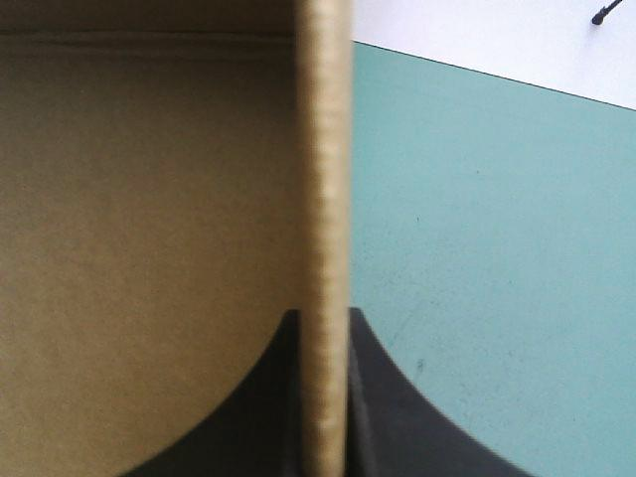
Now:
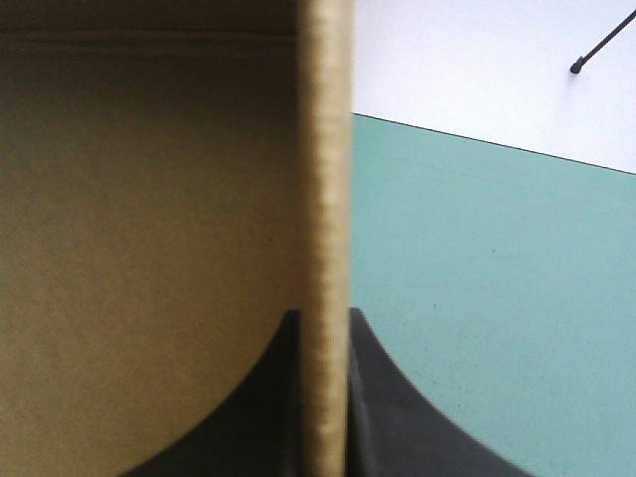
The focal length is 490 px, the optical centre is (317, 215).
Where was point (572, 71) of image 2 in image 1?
[594, 22]
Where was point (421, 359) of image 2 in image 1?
[404, 264]
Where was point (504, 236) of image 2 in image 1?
[491, 160]
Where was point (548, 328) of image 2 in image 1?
[522, 242]
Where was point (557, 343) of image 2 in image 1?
[530, 255]
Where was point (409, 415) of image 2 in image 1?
on the gripper
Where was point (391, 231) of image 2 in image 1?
[385, 152]
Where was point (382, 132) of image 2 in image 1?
[383, 61]
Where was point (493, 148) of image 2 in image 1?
[489, 79]
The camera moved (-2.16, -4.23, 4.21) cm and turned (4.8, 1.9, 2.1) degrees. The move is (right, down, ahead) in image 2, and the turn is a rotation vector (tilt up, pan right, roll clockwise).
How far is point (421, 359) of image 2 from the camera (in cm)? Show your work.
Match in image 1: (404, 264)
Lens distortion: small
Without the rotation = (404, 264) rotated by (-4.8, -1.9, -2.1) degrees = (391, 303)
Shift in y = 303 - 359 = -56 px
Pixels from centre = 303 - 215 = 88 px
Depth = (focal length * move down - pixels from centre * move ahead) / shift = (490 * (-4.23) - 88 * 4.21) / (-56) = (-2072.7 - 370.48) / (-56) = -2443.18 / (-56) = 43.6 cm
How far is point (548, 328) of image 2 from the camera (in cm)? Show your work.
Match in image 1: (522, 242)
Lens distortion: small
Without the rotation = (522, 242) rotated by (-4.8, -1.9, -2.1) degrees = (506, 276)
Shift in y = 276 - 328 = -52 px
Pixels from centre = 276 - 215 = 61 px
Depth = (focal length * move down - pixels from centre * move ahead) / shift = (490 * (-4.23) - 61 * 4.21) / (-52) = (-2072.7 - 256.81) / (-52) = -2329.51 / (-52) = 44.8 cm
